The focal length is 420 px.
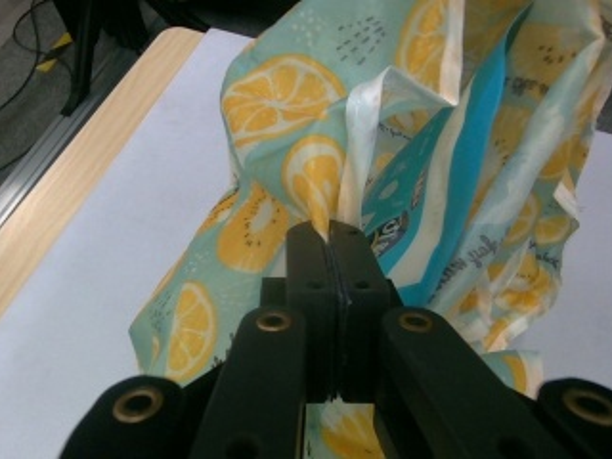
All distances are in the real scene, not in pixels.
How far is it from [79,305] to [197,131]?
0.204 m

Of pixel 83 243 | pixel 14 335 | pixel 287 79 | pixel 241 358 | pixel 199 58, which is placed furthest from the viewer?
pixel 199 58

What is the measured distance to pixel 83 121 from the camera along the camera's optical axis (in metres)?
1.194

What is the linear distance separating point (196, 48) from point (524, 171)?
45.6 centimetres

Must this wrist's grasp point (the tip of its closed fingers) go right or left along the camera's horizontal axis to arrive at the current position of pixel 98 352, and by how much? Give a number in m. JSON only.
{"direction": "left", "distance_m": 0.168}

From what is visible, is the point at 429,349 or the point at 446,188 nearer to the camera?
the point at 429,349

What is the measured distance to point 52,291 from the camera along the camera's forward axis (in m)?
0.339

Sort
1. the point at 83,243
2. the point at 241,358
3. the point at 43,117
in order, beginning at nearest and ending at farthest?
the point at 241,358, the point at 83,243, the point at 43,117

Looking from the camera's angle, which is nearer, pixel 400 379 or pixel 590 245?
pixel 400 379

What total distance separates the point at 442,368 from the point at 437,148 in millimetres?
74

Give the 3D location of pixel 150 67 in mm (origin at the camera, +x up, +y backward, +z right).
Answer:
(188, -471, -182)

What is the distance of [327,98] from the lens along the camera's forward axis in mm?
137

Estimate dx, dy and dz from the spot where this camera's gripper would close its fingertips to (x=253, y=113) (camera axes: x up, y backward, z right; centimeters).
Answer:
(4.8, -3.1, -2.1)

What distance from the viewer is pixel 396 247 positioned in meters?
0.130

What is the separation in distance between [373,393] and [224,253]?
7.6 cm

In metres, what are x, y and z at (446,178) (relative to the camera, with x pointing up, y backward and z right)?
(0.014, -0.118, 0.039)

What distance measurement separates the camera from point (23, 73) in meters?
1.295

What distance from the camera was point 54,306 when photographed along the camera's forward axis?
13.11 inches

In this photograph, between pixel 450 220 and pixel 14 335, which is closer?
pixel 450 220

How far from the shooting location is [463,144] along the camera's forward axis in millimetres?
114

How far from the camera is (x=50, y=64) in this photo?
52.00 inches

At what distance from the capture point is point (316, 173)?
108 mm

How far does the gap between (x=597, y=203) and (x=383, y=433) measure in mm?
431

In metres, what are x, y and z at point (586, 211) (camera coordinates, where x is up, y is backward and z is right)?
(0.017, -0.404, 0.263)

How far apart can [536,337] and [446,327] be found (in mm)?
326

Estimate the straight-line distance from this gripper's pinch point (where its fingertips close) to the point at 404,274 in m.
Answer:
0.030

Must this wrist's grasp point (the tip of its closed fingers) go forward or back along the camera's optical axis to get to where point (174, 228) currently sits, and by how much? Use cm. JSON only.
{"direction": "forward", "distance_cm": 26.0}
